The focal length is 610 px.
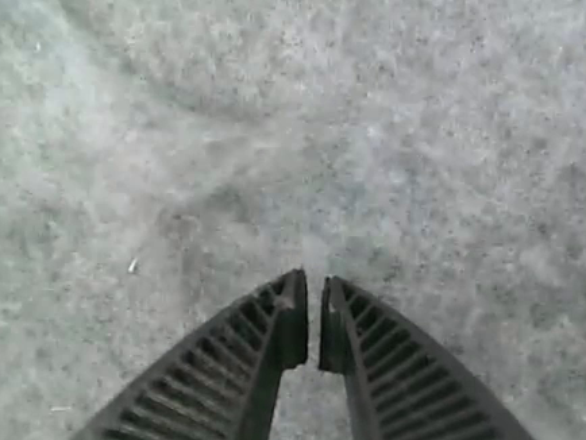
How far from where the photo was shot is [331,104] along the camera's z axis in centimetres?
14.5

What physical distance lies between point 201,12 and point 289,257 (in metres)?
0.064

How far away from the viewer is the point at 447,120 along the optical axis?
141 mm

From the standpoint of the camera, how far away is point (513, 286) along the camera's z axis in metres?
0.135

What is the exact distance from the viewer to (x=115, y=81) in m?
0.153

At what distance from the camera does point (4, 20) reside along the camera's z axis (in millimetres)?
158

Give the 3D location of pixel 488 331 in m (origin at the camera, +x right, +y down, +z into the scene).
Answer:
(0.044, 0.025, 0.135)

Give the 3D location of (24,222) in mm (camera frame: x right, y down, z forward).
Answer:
(-63, 0, 152)

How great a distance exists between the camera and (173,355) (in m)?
0.105

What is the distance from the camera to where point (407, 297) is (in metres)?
0.138

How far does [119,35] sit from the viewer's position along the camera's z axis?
0.503ft

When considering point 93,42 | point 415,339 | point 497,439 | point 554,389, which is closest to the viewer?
point 497,439

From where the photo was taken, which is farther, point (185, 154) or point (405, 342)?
point (185, 154)

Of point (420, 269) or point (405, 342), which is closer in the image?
point (405, 342)

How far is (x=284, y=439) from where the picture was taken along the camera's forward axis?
5.49 inches

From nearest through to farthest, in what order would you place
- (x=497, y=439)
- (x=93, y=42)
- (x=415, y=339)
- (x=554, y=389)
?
(x=497, y=439)
(x=415, y=339)
(x=554, y=389)
(x=93, y=42)

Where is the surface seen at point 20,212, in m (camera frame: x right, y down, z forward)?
(-0.064, -0.002, 0.152)

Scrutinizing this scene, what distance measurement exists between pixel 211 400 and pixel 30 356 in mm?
71

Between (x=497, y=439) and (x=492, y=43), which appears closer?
(x=497, y=439)

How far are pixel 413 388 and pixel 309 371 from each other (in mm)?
47

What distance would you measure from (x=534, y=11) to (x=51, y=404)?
0.145 meters

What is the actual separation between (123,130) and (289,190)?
4.3 cm

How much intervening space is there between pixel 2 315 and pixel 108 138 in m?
0.047
